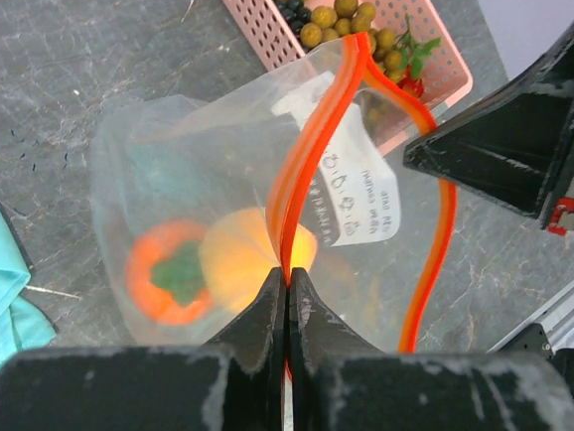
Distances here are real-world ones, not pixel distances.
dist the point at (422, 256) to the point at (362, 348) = 46.7 cm
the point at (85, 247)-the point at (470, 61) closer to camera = the point at (85, 247)
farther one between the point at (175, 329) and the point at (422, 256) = the point at (422, 256)
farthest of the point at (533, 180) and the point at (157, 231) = the point at (157, 231)
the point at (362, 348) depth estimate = 7.4 cm
